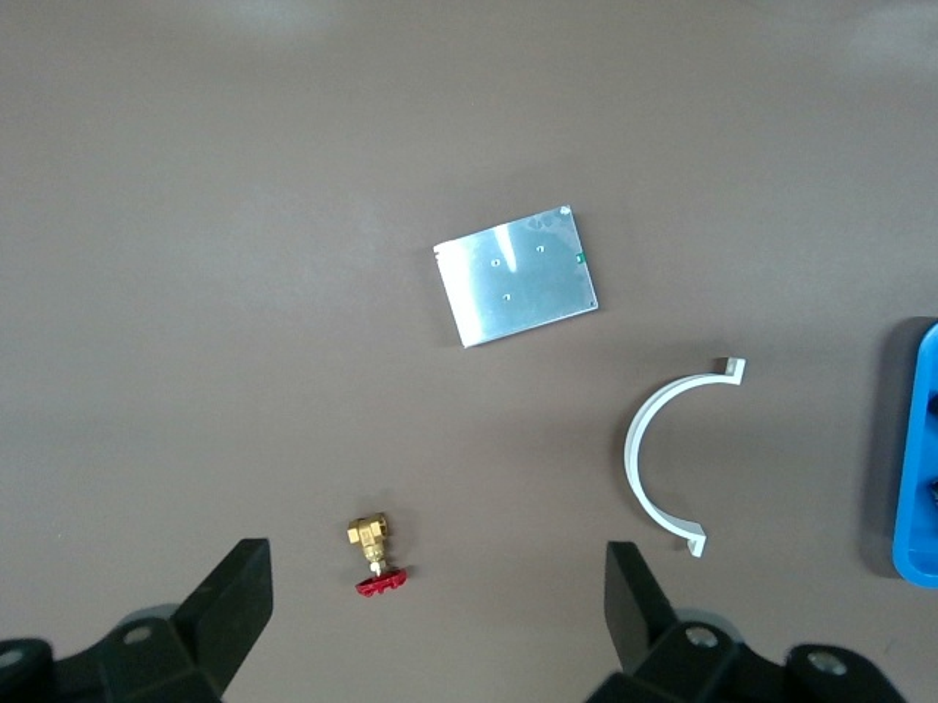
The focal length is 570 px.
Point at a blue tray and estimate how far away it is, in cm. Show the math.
Position in the image: (912, 456)
Endpoints: (914, 363), (914, 585)
Size in pixels = 585 - 363 = 222 px
Real size ≈ 21.3 cm
Distance = focal length · real size / size in pixels = 570 · 21.3 / 222 = 54.7 cm
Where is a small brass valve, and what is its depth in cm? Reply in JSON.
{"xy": [373, 539], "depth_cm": 57.1}
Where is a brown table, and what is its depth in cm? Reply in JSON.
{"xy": [220, 220], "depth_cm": 56.6}
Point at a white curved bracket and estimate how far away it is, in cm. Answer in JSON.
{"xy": [633, 451], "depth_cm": 54.9}
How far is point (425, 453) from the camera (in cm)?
58.2
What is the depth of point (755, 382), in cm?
56.0
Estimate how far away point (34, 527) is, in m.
0.60
